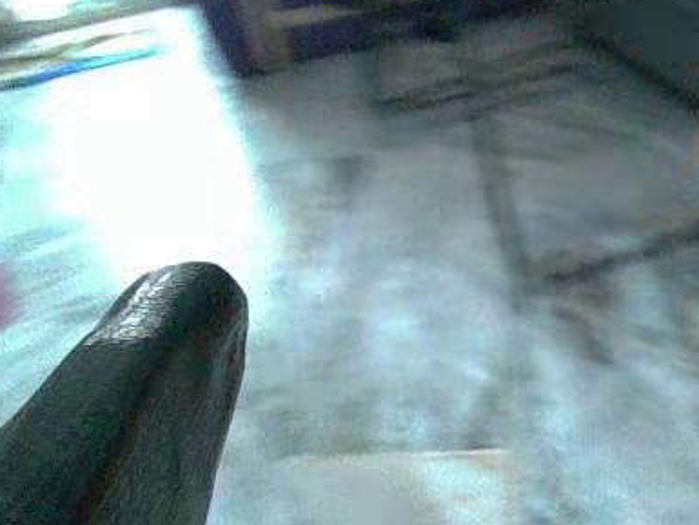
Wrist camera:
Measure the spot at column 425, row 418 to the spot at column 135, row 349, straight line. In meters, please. 1.022 metres
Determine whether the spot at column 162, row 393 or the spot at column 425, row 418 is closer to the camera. The spot at column 162, row 393
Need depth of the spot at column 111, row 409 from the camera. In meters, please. 0.069 metres
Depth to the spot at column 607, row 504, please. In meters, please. 0.895 metres
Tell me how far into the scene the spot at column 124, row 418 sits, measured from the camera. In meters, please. 0.068 metres
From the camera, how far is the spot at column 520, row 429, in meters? 1.015 metres
